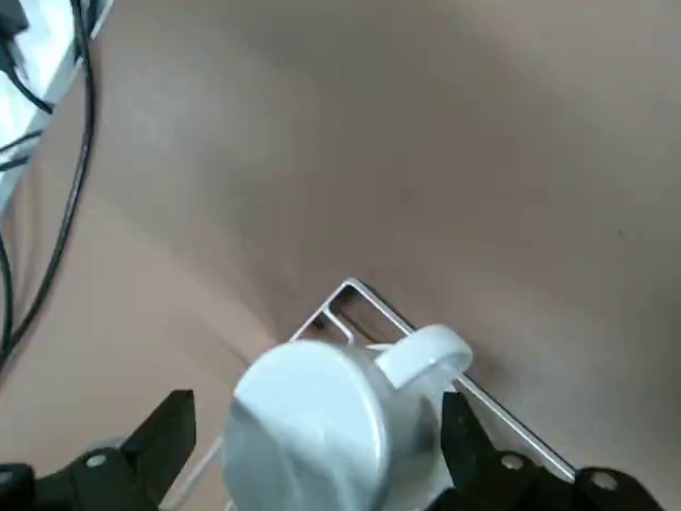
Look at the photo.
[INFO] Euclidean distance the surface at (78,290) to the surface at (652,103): 15.6 inches
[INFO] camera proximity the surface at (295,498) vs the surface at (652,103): the surface at (295,498)
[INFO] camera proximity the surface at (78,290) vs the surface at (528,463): the surface at (528,463)
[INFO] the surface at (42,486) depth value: 3.8 inches
